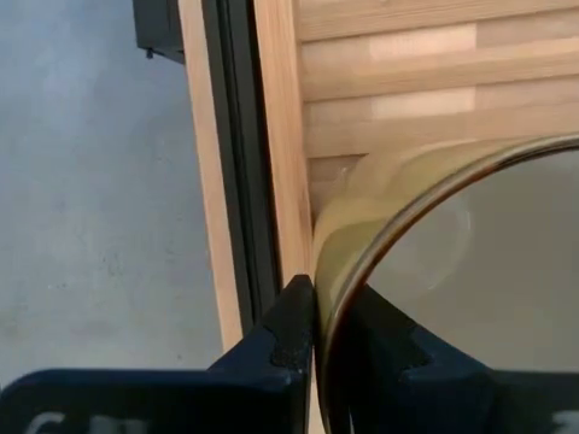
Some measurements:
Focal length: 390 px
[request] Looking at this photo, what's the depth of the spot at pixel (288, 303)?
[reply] 84 mm from the camera.
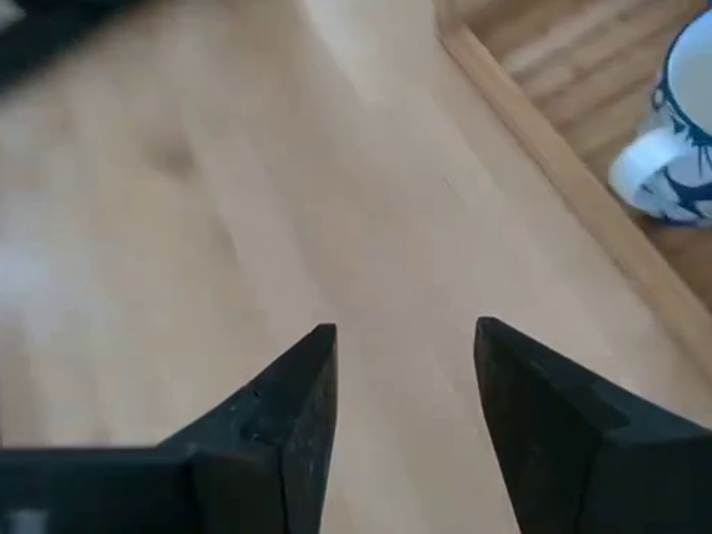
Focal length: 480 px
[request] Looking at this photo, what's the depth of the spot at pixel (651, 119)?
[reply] 230 mm from the camera.
